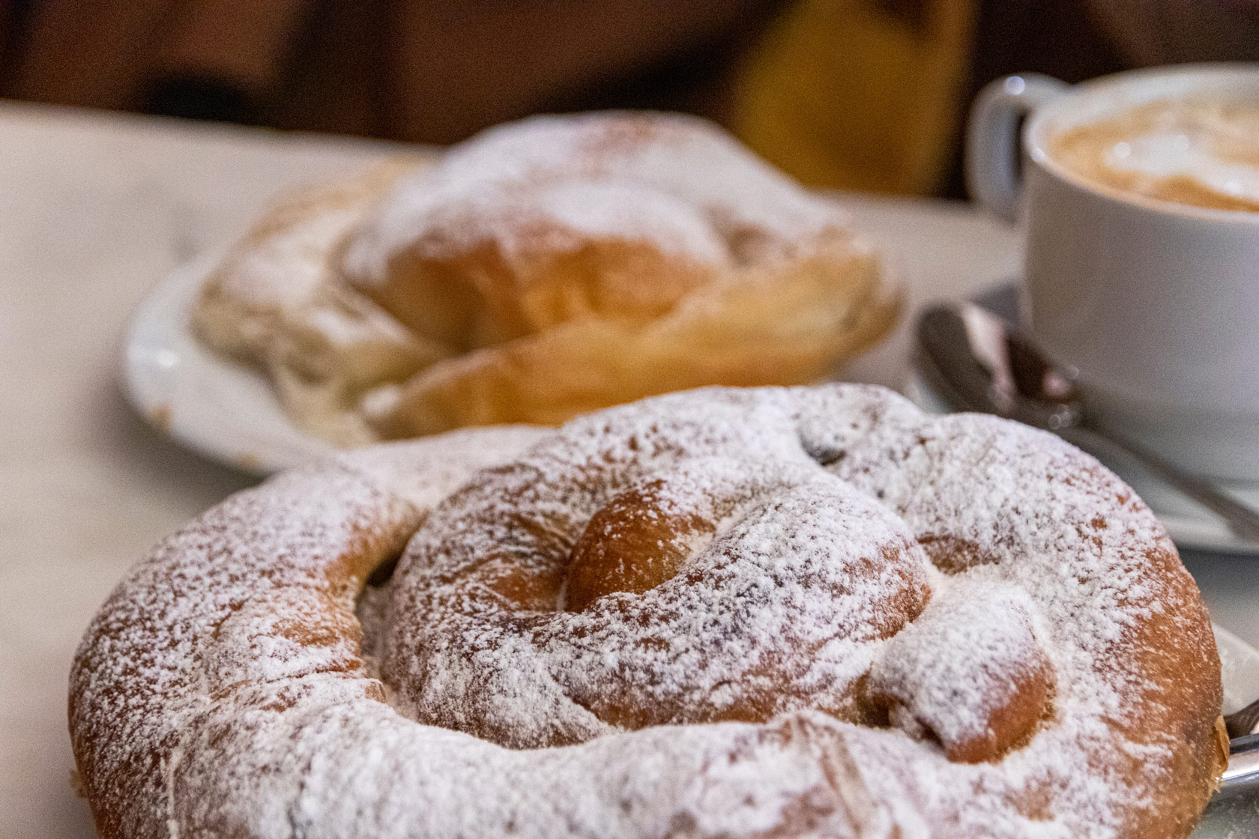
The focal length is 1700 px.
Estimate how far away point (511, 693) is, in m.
0.234
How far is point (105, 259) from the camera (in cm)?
44.5
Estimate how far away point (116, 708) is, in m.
0.243
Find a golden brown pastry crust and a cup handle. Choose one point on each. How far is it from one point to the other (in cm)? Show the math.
Golden brown pastry crust: at (546, 279), depth ~ 35.2 cm
Cup handle: at (1003, 137), depth ~ 37.8 cm
Difference across the image ~ 10.6 cm
Depth difference = 37.8 - 35.2 = 2.6 cm
Straight-line distance = sqrt(difference across the image**2 + depth difference**2) = sqrt(10.6**2 + 2.6**2) = 10.9 cm
